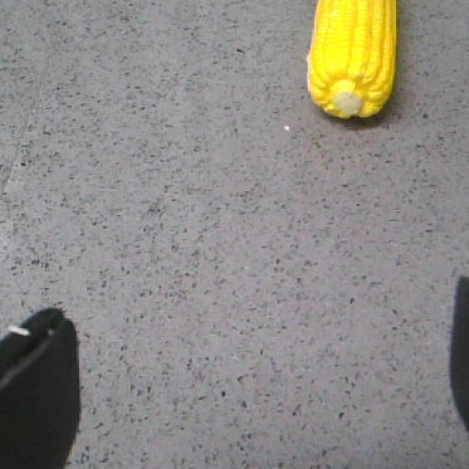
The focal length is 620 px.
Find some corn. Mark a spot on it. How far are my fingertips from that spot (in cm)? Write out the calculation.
Where the fingertips would meet: pixel (272, 348), depth ≈ 11.7 cm
Corn: pixel (351, 58), depth ≈ 33.8 cm
Ahead = object depth - fingertip depth = 33.8 - 11.7 = 22.1 cm
Right of the fingertips ≈ 4.9 cm
Down from the fingertips ≈ -9.8 cm
Distance = √(ahead² + right² + down²) = √(22.1² + 4.9² + (-9.8)²) = 24.7 cm
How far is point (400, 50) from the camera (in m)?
0.406
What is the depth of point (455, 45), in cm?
41.0
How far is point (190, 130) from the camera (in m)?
0.366
